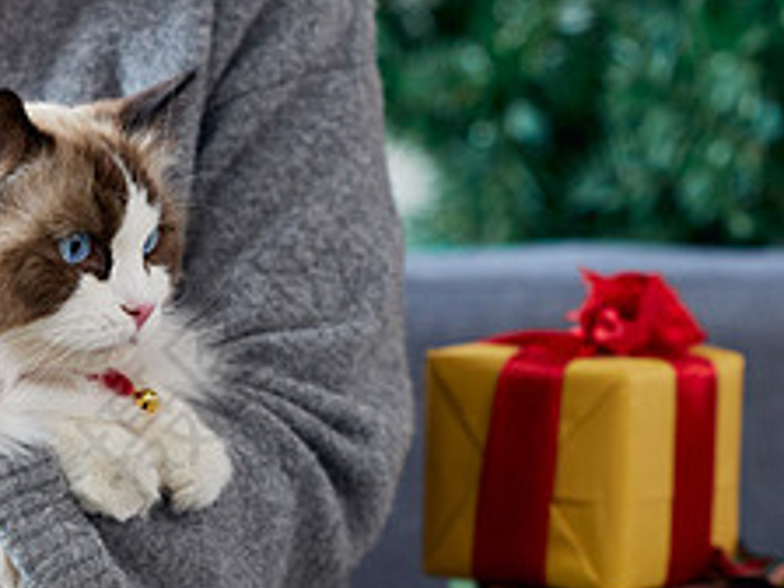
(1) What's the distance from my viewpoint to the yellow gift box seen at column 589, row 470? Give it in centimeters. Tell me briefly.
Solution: Close to 123cm.
